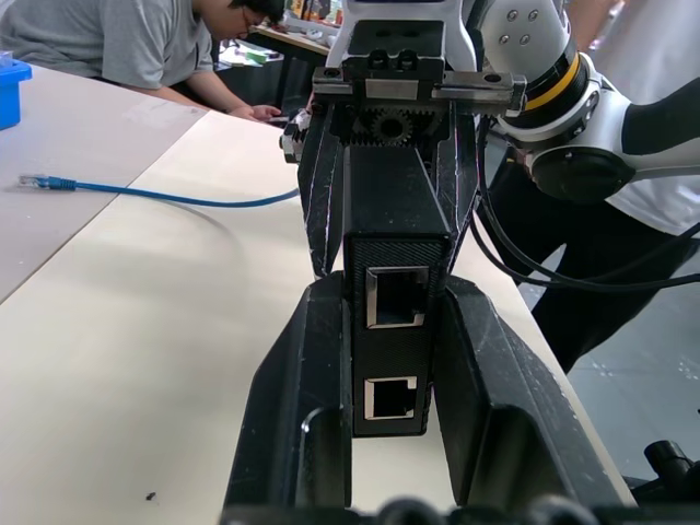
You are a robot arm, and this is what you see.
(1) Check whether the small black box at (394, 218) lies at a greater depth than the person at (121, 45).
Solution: Nope.
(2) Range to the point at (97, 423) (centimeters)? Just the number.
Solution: 21.3
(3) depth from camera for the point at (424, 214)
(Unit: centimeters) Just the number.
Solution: 8.2
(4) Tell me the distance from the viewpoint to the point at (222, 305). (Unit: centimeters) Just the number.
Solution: 30.7
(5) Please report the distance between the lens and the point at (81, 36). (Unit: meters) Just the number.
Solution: 1.009
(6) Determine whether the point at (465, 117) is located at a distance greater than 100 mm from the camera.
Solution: Yep.
